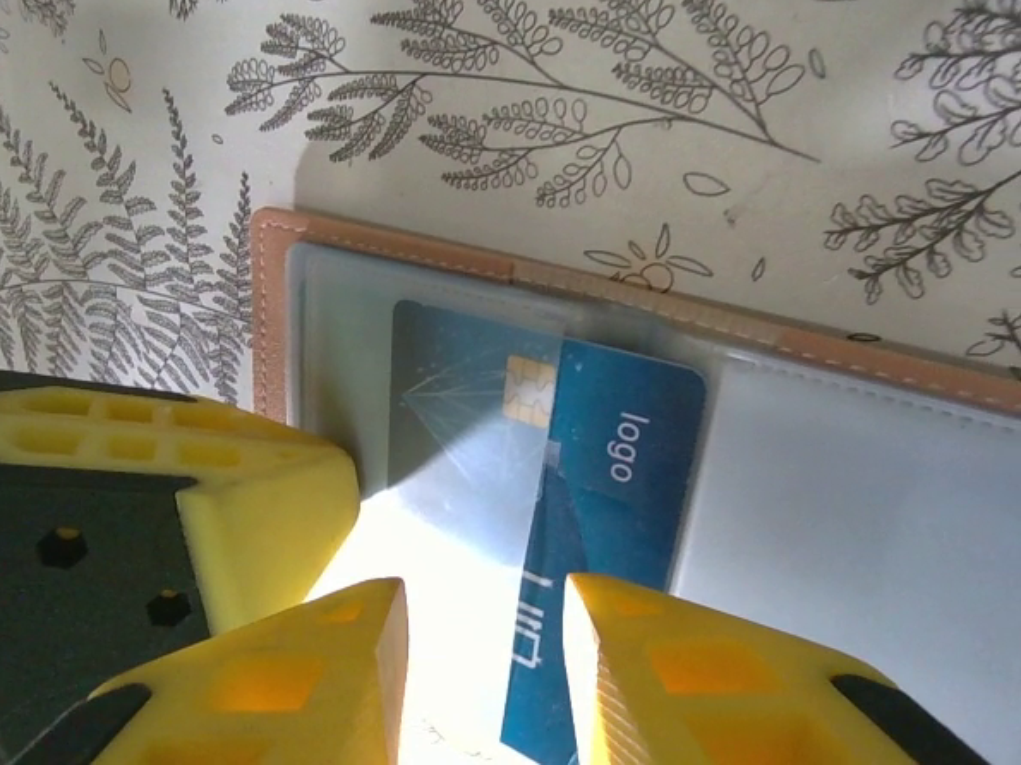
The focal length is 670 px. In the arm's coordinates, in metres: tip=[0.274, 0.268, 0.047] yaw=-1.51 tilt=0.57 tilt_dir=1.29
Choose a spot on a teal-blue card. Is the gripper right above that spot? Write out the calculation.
Teal-blue card: pixel (611, 474)
Spot straight below the gripper: (560, 528)
Offset right in the image ≈ 0.008 m
Offset up in the image ≈ 0.013 m
Image right, in the arm's axes = (cos(yaw), sin(yaw)) = (cos(-1.51), sin(-1.51)) = (0.061, -0.998)
Image up, in the arm's axes = (-sin(yaw), cos(yaw)) = (0.998, 0.061)
Move = offset right · image right + offset up · image up = 0.008 · (0.061, -0.998) + 0.013 · (0.998, 0.061) = (0.013, -0.007) m
New position = tip + move = (0.274, 0.268) + (0.013, -0.007) = (0.287, 0.261) m
Length of the move = √(0.013² + (-0.007)²) = 0.015 m
Lined up (within 0.02 m)? 0.015 < 0.02, so yes
